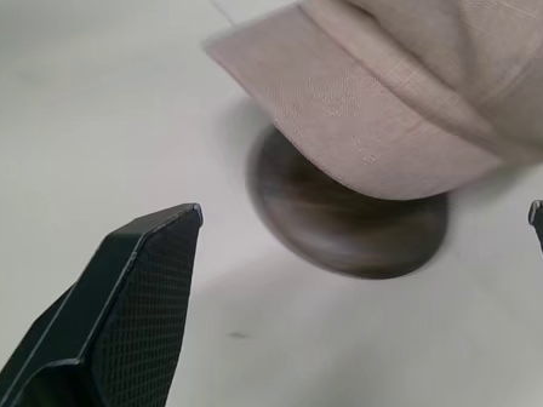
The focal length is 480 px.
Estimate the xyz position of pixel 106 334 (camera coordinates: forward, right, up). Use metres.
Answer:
(0.063, -0.021, -0.017)

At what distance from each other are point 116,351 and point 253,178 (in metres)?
0.26

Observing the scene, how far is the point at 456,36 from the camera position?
0.17 metres

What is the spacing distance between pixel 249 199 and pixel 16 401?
0.878 ft

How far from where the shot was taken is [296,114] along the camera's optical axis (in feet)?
0.71

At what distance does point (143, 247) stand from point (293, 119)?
5.95 inches

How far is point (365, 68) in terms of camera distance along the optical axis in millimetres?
218

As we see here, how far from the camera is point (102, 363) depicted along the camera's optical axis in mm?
62

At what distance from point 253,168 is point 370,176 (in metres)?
0.12

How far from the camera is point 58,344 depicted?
6.1 cm

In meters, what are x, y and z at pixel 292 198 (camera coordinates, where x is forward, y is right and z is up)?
(0.308, 0.014, 0.004)

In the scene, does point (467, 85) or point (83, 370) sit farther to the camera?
point (467, 85)

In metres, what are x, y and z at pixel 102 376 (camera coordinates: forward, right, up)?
(0.062, -0.022, -0.022)

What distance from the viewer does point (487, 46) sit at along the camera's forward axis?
0.542ft

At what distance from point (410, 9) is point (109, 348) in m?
0.17

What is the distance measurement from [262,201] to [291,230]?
0.03 meters

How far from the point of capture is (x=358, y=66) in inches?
8.71

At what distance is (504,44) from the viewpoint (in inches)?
6.37

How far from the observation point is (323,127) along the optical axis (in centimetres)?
21.5
